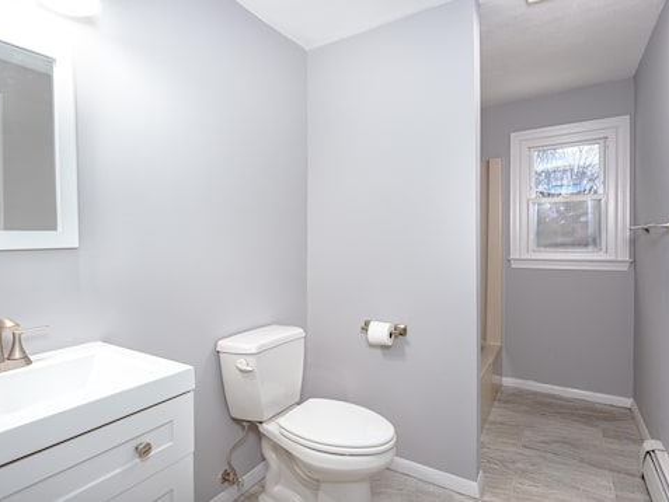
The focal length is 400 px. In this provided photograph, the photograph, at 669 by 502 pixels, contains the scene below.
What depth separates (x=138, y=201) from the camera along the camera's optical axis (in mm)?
1417

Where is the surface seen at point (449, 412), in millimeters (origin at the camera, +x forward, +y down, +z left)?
(1983, 788, -551)

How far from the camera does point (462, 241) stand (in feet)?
6.35

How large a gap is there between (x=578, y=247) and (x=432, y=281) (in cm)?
184

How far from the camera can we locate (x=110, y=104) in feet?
4.32

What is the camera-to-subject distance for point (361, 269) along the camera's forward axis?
7.23 ft

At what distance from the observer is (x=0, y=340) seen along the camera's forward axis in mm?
1004

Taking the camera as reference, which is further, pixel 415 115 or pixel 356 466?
pixel 415 115

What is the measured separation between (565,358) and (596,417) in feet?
1.56

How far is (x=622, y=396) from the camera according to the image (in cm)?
306

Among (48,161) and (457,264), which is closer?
(48,161)

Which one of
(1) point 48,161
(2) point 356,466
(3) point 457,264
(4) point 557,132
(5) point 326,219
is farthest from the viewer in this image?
(4) point 557,132

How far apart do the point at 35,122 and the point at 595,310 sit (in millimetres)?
3558

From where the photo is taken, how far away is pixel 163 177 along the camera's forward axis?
1506 mm

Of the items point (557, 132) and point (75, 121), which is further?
point (557, 132)

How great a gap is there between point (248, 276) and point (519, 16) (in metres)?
1.92

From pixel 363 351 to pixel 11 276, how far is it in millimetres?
1638

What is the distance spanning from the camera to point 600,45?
2.47m

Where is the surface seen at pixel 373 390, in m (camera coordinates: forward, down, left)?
(2.17, 0.76, -0.20)

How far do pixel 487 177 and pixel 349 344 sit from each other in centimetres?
206

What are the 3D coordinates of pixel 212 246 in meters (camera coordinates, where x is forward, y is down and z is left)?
(1.73, -0.02, 0.55)

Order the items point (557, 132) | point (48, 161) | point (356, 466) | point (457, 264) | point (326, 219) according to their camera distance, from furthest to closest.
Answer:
point (557, 132), point (326, 219), point (457, 264), point (356, 466), point (48, 161)

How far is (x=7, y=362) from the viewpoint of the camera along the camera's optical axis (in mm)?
1002
